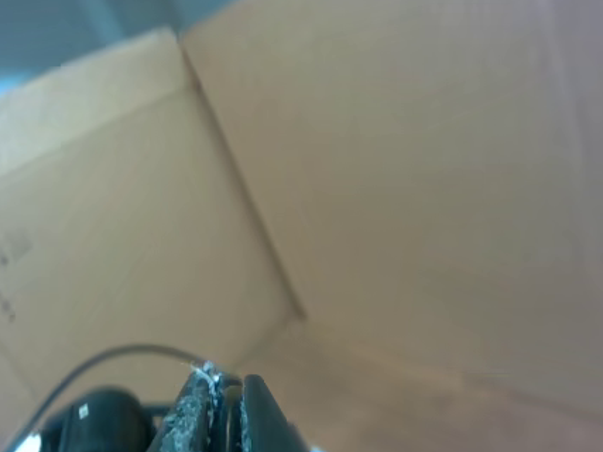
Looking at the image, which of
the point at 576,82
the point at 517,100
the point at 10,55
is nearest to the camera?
the point at 576,82

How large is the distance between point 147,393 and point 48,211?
1.557 feet

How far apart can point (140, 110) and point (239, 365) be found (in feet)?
2.260

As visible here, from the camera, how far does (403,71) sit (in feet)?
2.086

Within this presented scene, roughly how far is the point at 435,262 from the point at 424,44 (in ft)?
1.120

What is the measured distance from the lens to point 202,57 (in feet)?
3.133

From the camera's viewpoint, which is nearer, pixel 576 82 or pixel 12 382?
pixel 576 82

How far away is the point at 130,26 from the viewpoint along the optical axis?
377.4cm

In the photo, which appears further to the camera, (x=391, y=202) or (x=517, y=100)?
(x=391, y=202)

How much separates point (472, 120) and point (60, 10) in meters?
4.140

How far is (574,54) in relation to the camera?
494mm

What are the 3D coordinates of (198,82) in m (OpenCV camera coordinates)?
(-0.251, -0.348, 1.088)

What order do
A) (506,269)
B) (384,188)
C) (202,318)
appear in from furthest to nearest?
(202,318) → (384,188) → (506,269)

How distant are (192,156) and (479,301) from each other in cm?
70.2

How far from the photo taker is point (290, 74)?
31.07 inches

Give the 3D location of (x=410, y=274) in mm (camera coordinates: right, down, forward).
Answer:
(186, 85, 832)

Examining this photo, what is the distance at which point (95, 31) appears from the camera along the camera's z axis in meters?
3.850

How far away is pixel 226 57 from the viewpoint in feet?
2.942

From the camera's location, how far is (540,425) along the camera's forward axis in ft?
2.484

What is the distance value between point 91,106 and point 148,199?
9.53 inches

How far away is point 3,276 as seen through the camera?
0.837 m

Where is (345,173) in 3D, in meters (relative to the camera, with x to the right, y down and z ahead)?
(0.073, -0.092, 0.817)

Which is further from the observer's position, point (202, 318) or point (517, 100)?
point (202, 318)
